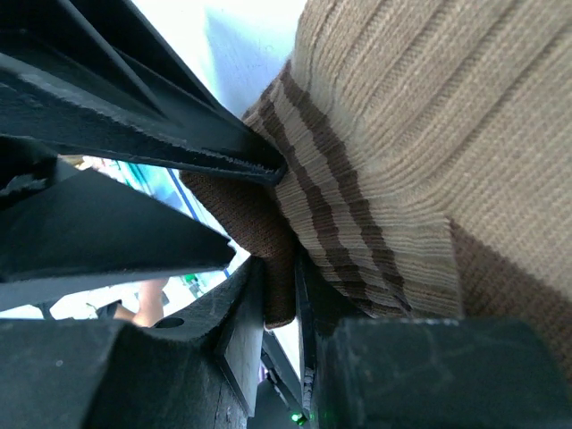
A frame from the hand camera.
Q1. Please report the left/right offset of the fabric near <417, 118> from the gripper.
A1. Probably 3 centimeters right.

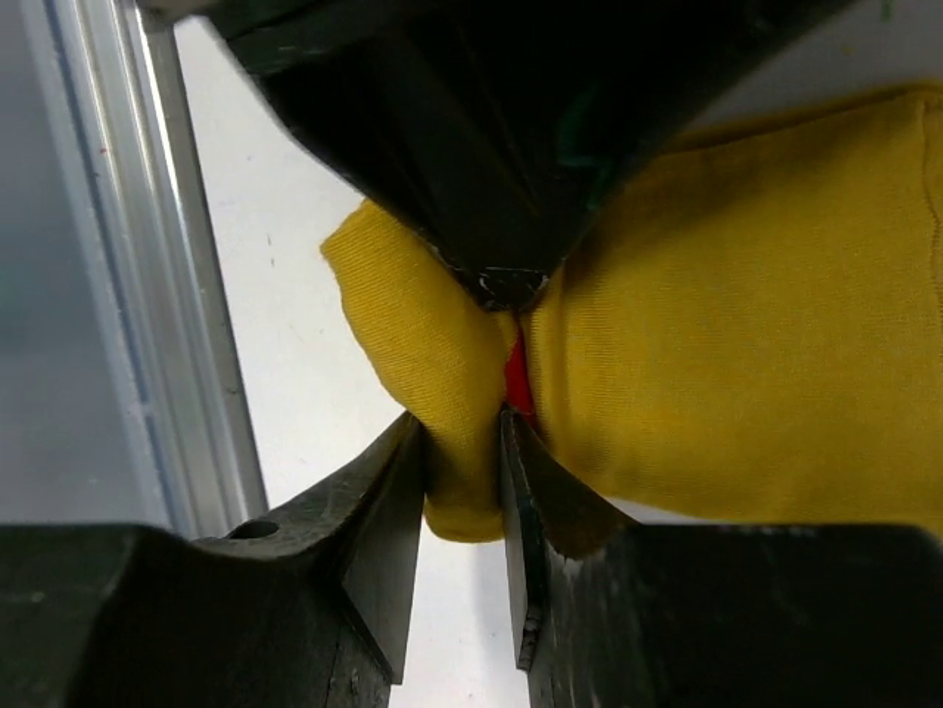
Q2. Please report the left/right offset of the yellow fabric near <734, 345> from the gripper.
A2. Probably 6 centimeters right.

